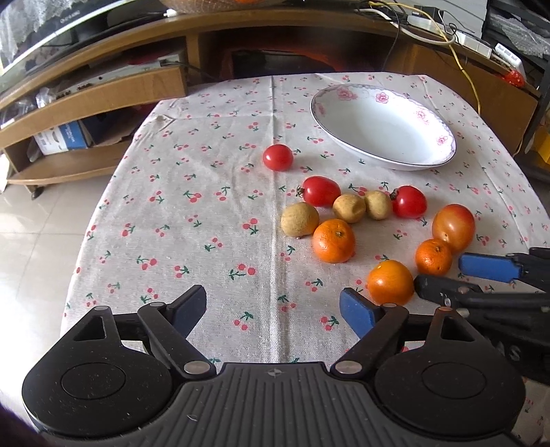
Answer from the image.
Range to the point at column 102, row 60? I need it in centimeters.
40.0 centimeters
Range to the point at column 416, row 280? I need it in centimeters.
16.7 centimeters
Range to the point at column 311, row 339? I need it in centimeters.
16.0 centimeters
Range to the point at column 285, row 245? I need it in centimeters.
20.2 centimeters
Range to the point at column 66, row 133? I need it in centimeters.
48.7 centimeters
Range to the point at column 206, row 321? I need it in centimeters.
16.6 centimeters
